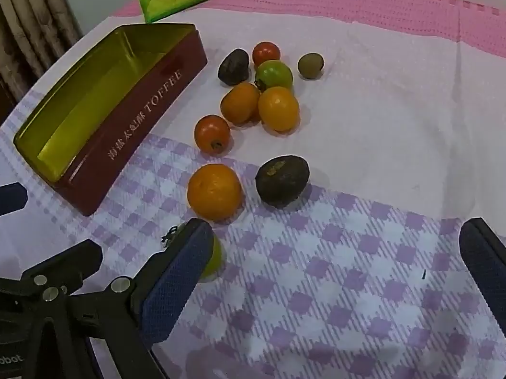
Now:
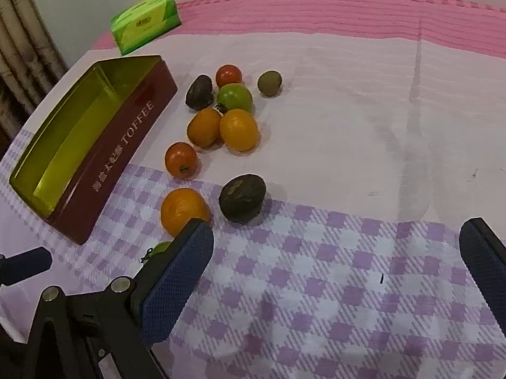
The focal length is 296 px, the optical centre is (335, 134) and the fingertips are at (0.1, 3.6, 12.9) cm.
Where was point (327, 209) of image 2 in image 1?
[371, 199]
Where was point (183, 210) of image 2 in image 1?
[217, 187]
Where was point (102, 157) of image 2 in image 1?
[120, 125]
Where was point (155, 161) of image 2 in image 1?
[181, 133]
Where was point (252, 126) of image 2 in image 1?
[293, 106]
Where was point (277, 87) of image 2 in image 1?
[318, 70]
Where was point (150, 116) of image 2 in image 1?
[176, 87]
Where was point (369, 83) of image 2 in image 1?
[412, 78]
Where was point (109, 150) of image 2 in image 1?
[130, 118]
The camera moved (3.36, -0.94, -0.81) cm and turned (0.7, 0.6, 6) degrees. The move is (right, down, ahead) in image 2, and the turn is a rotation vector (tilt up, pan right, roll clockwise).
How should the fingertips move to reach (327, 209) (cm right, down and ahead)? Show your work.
Same point in image 1: (371, 199)
Lens distortion: small
Without the rotation = (371, 199) rotated by (-0.7, -0.6, -6) degrees = (375, 199)
Shift in x = 375 - 327 = 48 px
Pixels from centre = 375 - 335 = 40 px
Depth = (focal length * move right - pixels from centre * move ahead) / shift = (296 * 3.36 - 40 * (-0.81)) / 48 = (994.56 - (-32.4)) / 48 = 1026.96 / 48 = 21.4 cm
Right of the camera: about -0.6 cm
Down from the camera: about 5.6 cm
From the fingertips = (right, down, depth) - fingertips = (-0.6, 5.6, 21.4) - (0.1, 3.6, 12.9) = (-0.7, 2.0, 8.5) cm
Between the fingers? no
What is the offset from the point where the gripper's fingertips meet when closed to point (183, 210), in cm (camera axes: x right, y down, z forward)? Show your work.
Same point in image 1: (217, 187)
Lens distortion: too large to triangulate
Estimated depth: about 18.6 cm
Right of the camera: about -10.9 cm
Down from the camera: about 5.4 cm
From the fingertips = (right, down, depth) - fingertips = (-10.9, 5.4, 18.6) - (0.1, 3.6, 12.9) = (-11.0, 1.8, 5.7) cm
Between the fingers? no
